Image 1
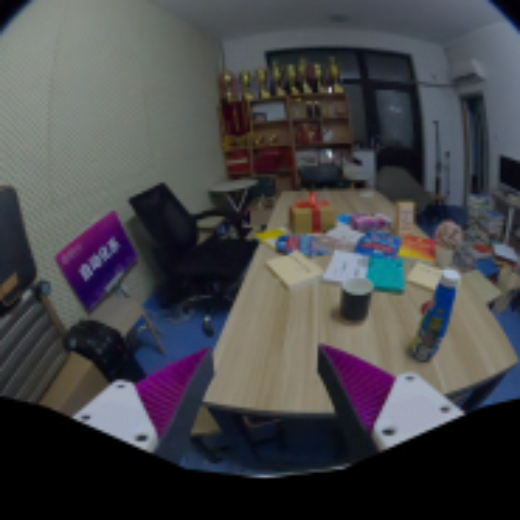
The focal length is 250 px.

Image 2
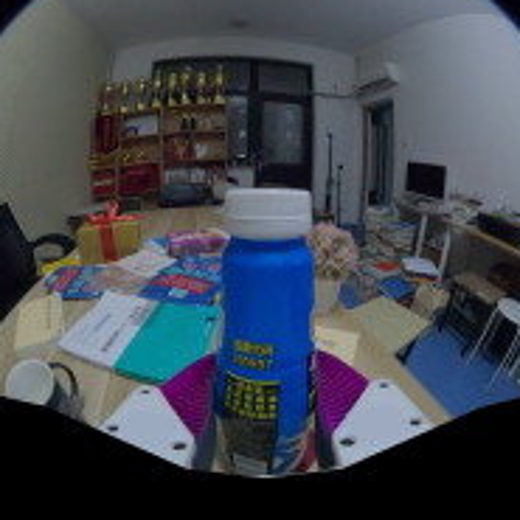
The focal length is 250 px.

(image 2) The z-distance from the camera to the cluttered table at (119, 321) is thirty-eight centimetres.
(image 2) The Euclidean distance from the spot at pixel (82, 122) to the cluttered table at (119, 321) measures two hundred ninety-nine centimetres.
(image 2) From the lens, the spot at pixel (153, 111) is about two hundred forty-three centimetres away.
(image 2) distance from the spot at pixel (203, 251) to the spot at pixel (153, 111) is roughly two hundred seventy-five centimetres
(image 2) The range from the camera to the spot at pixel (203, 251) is seventy-four centimetres.
